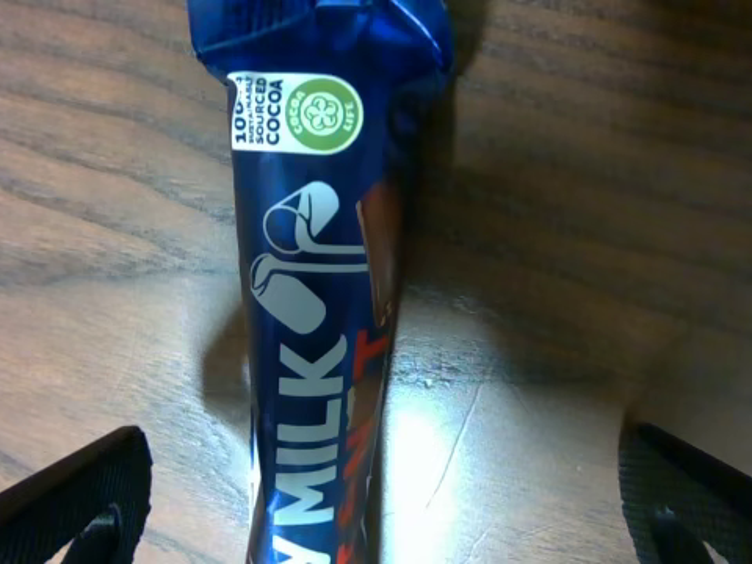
Tell me how far into the scene the long dark-blue milk-chocolate packet sits, measured from the camera. No need to be exact.
Answer:
About 65 millimetres.
In the wrist camera's image, what's the vertical gap between the long dark-blue milk-chocolate packet and the gripper's pointing direction? No need to be exact.
Answer:
69 millimetres up.
lateral offset of the long dark-blue milk-chocolate packet from the gripper fingers? No need to be exact.
Answer:
6 millimetres to the left.
